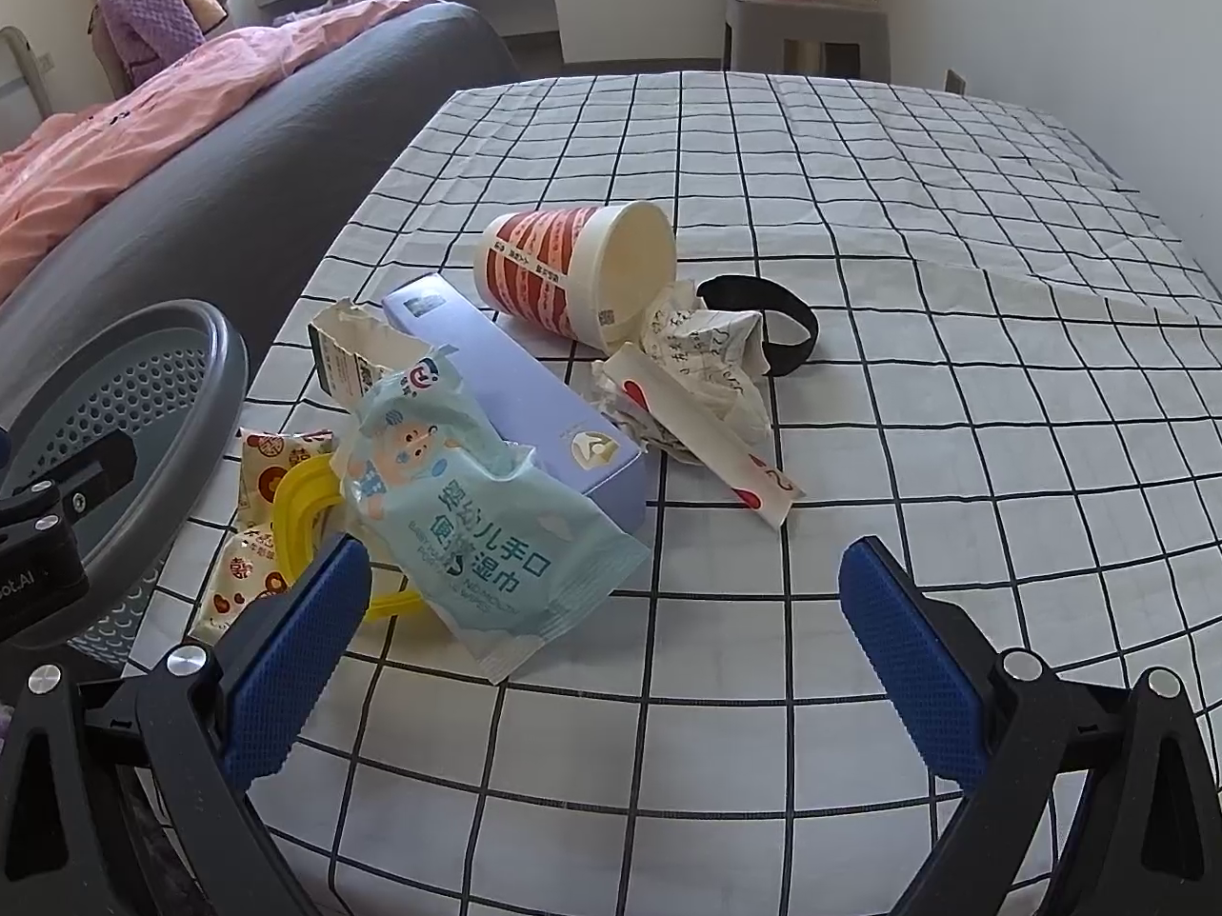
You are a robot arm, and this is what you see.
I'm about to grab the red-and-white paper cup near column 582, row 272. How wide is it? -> about 0.059m
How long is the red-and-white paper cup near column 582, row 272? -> about 0.094m
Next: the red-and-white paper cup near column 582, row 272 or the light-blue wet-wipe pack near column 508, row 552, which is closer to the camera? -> the light-blue wet-wipe pack
